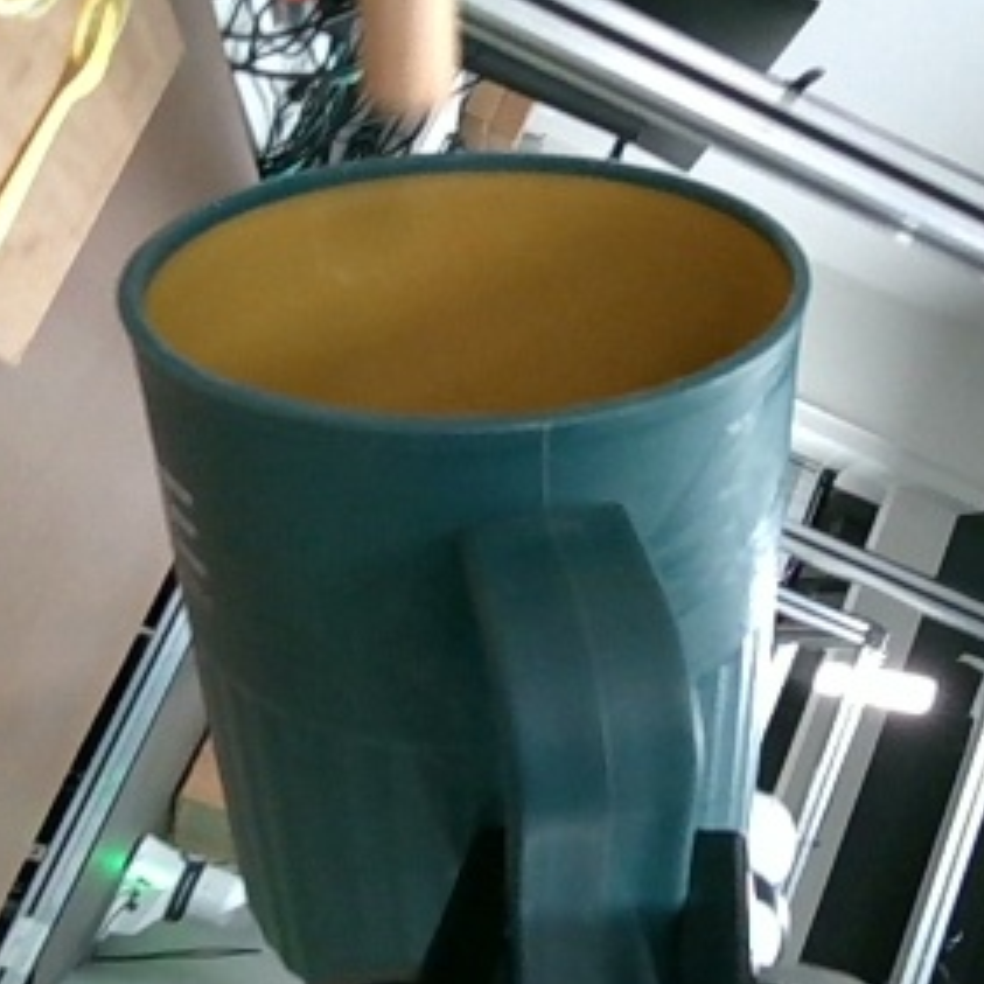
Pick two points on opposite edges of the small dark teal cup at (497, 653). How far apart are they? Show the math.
Physical size ~ 6.4 cm
Edge pixels: (195, 621), (752, 680)
Size in pixels = sqrt((752 - 195)**2 + (680 - 621)**2) = 560 px
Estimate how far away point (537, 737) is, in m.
0.118
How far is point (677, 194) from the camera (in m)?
0.191
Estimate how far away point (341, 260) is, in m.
0.183
